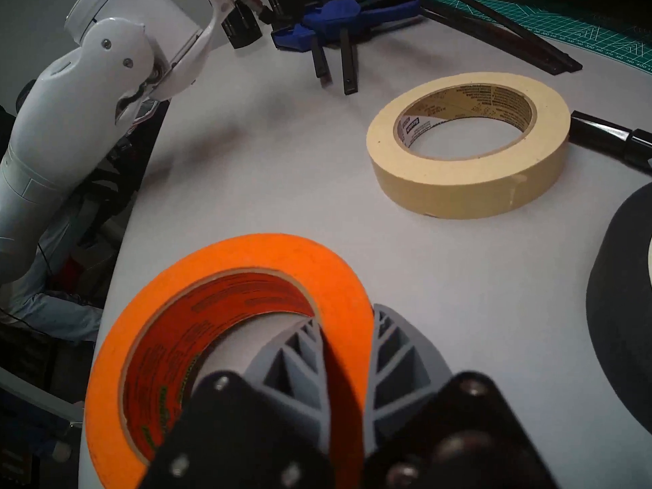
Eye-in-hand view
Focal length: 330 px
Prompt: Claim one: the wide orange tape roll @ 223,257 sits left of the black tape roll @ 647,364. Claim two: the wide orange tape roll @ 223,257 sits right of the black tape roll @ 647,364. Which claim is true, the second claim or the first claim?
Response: The first claim

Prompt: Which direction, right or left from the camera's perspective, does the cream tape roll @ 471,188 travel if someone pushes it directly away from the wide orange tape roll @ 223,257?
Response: Right

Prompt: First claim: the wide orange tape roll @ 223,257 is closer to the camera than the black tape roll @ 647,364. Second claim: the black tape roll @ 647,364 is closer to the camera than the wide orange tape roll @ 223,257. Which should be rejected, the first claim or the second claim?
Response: The first claim

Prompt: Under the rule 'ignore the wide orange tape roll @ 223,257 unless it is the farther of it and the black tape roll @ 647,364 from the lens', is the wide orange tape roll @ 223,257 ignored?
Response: No

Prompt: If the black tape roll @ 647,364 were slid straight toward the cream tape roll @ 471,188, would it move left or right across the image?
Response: Left

